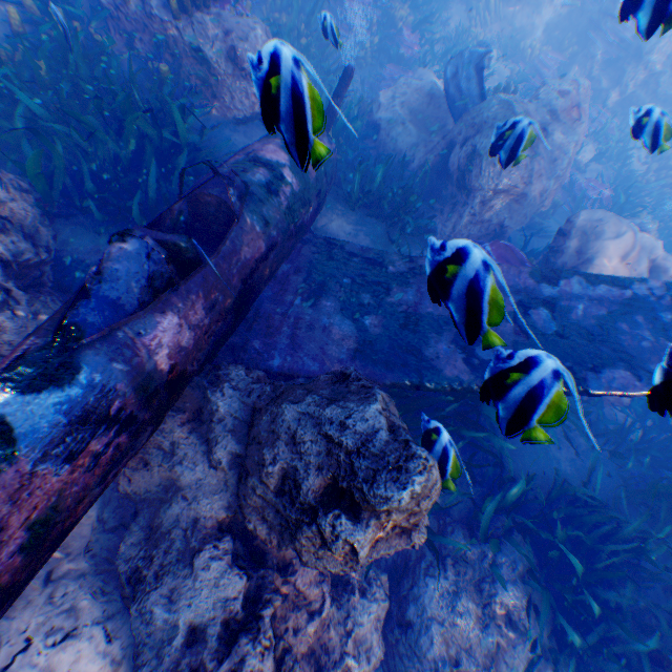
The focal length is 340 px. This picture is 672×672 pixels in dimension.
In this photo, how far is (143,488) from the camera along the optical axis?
3.09m

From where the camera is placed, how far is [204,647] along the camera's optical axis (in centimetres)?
243

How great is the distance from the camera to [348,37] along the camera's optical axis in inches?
393

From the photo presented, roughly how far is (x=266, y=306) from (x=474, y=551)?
4263 mm

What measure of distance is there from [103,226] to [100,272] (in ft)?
9.54

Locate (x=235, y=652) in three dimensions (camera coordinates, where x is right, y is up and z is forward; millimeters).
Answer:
(-720, -2274, 2414)

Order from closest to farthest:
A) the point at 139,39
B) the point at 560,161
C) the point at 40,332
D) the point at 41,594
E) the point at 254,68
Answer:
1. the point at 254,68
2. the point at 40,332
3. the point at 41,594
4. the point at 139,39
5. the point at 560,161

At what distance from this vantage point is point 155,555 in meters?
2.75

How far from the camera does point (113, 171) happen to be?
4734 millimetres

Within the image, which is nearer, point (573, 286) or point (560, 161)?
point (573, 286)

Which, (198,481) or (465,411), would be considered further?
(465,411)

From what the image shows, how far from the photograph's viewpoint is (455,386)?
403 centimetres

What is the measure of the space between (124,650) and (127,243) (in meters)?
3.20

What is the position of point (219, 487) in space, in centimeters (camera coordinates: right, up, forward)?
(-99, -130, 287)

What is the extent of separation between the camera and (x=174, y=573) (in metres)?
2.64

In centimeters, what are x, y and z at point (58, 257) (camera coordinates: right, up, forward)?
(-348, 98, 421)

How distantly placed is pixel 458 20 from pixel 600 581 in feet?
52.6

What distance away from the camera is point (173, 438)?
3.01 m

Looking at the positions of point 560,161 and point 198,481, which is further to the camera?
point 560,161

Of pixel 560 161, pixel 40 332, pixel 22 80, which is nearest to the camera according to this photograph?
pixel 40 332

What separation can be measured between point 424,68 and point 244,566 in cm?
1441

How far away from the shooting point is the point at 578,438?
6020 mm

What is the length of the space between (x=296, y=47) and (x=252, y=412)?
379 inches
